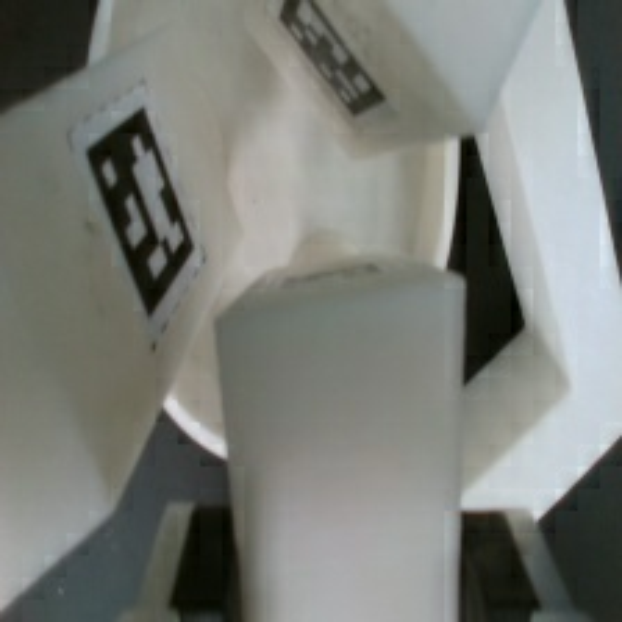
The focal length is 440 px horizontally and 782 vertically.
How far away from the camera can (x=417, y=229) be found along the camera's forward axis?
14.8 cm

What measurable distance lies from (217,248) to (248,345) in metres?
0.057

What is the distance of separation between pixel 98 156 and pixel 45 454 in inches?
1.36

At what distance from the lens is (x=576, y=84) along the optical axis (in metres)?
0.119

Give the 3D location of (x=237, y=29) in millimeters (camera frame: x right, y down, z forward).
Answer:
(-24, -49, 138)

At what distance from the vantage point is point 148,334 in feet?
0.297

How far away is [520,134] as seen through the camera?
121mm

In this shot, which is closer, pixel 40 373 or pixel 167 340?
pixel 40 373

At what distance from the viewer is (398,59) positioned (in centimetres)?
6.9

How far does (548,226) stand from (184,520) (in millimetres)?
108

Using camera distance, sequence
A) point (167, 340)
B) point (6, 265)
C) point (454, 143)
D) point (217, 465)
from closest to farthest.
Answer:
point (6, 265), point (167, 340), point (454, 143), point (217, 465)

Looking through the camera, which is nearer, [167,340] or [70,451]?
[70,451]

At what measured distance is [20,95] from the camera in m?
0.139

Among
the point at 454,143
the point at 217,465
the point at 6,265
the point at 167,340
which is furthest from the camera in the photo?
the point at 217,465

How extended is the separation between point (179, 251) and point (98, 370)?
0.032 metres

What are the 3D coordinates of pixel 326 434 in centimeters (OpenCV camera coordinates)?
(0.2, 1.2, 7.1)

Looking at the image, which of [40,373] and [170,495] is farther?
[170,495]

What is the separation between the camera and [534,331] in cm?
15.6

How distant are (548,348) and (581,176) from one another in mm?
38

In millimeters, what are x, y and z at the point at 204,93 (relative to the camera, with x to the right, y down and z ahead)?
(-34, -37, 136)

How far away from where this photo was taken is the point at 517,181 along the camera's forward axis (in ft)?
0.413

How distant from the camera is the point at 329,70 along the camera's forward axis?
100 mm
